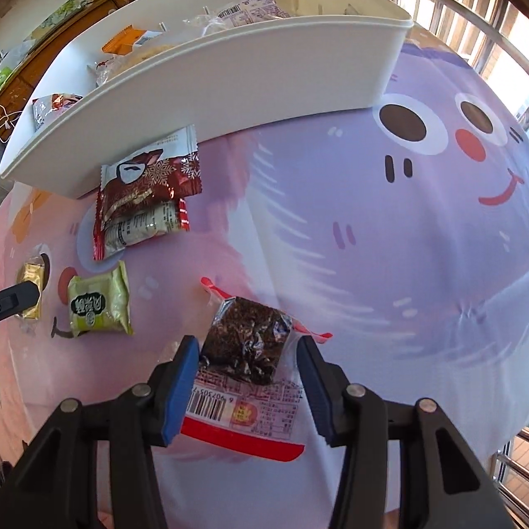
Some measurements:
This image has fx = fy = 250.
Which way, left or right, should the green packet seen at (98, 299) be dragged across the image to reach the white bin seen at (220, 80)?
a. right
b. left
a
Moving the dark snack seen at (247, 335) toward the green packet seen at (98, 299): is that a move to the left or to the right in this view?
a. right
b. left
b
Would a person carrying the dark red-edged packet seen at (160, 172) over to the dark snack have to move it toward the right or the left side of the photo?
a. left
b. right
b
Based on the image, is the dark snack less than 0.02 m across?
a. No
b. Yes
a
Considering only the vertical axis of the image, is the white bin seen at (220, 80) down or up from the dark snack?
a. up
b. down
a
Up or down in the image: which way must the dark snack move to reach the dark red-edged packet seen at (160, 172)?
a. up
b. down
a
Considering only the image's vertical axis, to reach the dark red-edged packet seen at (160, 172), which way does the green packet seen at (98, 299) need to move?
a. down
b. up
b
